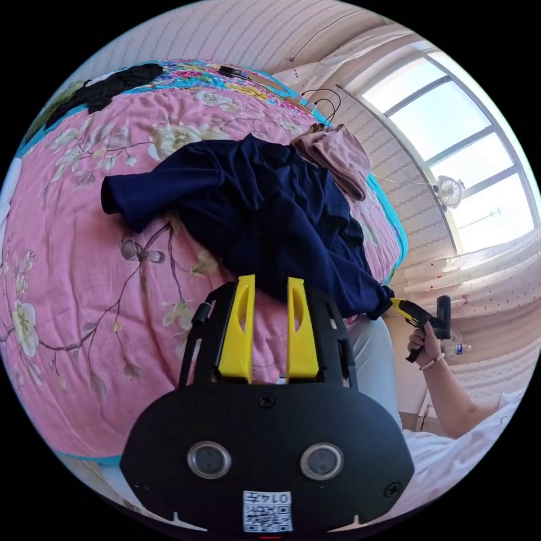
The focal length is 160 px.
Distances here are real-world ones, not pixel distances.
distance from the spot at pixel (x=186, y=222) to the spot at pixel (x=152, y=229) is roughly 4.8 cm
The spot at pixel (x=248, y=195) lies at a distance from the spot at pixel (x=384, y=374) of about 47.9 cm.
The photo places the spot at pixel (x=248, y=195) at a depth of 22.6 cm.
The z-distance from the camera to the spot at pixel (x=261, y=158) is 27.8 cm.
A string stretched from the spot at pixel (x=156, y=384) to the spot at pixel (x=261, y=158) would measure 41.3 cm.
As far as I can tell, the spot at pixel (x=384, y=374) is 28.3 cm from the camera.
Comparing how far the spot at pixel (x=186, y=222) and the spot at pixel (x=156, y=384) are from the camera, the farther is the spot at pixel (x=186, y=222).
